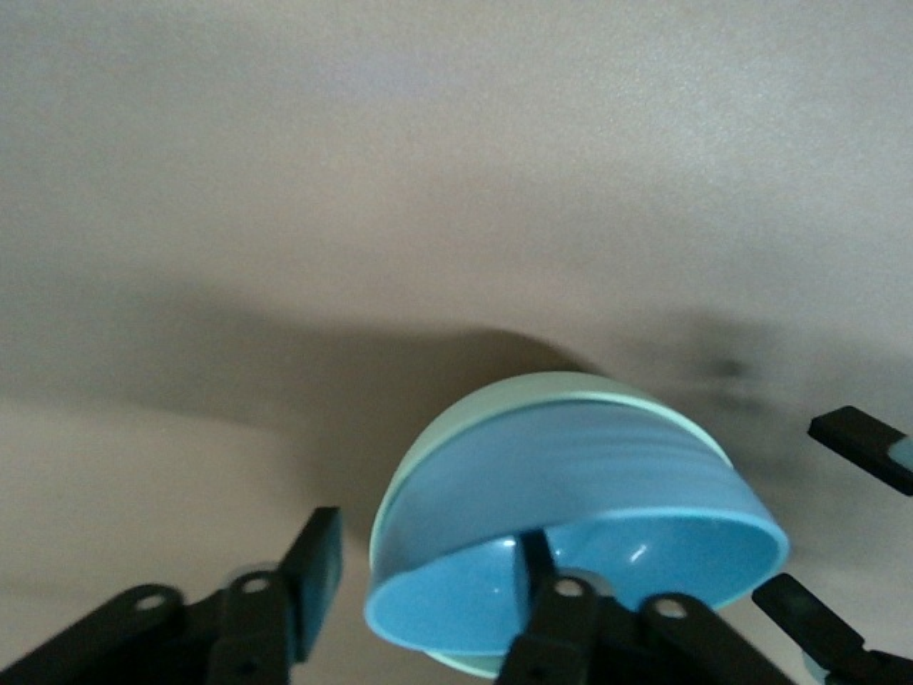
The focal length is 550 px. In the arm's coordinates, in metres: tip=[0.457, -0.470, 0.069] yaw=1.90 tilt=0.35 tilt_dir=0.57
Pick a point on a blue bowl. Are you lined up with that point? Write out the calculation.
Blue bowl: pixel (638, 500)
Where the gripper would land: (420, 423)
Gap right in the picture: about 0.053 m
Gap up in the picture: about 0.032 m, after correcting for the viewing angle (in raw pixels, the point is below the landing spot)
Picture right, in the arm's axes = (cos(yaw), sin(yaw)) = (cos(1.90), sin(1.90)) = (-0.323, 0.946)
Picture up, in the arm's axes = (-sin(yaw), cos(yaw)) = (-0.946, -0.323)
Move = gap right * picture right + gap up * picture up = 0.053 * (-0.323, 0.946) + 0.032 * (-0.946, -0.323) = (-0.047, 0.040) m
New position = tip + move = (0.457, -0.470) + (-0.047, 0.040) = (0.410, -0.430) m
Length of the move = sqrt((-0.047)^2 + 0.040^2) = 0.062 m
Lined up (within 0.02 m)? 0.062 >= 0.02, so no
